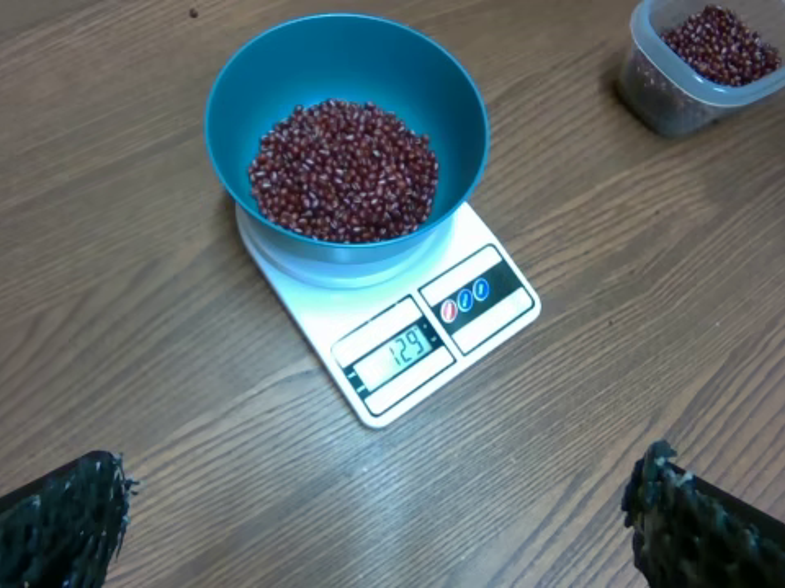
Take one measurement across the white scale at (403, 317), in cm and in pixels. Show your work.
Physical size ≈ 14.8 cm
Edge pixels: (299, 325), (471, 211)
Size in pixels = √((471 - 299)² + (325 - 211)²) = 206 px
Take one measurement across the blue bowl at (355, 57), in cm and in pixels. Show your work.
Physical size ≈ 16.3 cm
Edge pixels: (250, 215), (442, 47)
Size in pixels = √((442 - 250)² + (215 - 47)²) = 255 px
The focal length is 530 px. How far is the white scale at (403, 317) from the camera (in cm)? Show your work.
Distance = focal length × physical size / size in pixels = 530 × 14.8 / 206 = 38.1 cm
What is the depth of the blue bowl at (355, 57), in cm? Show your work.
Distance = focal length × physical size / size in pixels = 530 × 16.3 / 255 = 33.9 cm
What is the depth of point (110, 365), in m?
0.35
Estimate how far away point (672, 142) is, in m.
0.46
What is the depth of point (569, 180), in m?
0.43
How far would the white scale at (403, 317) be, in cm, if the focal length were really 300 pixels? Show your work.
Distance = focal length × physical size / size in pixels = 300 × 14.8 / 206 = 21.6 cm
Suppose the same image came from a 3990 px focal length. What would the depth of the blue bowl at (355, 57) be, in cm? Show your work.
Distance = focal length × physical size / size in pixels = 3990 × 16.3 / 255 = 255.0 cm
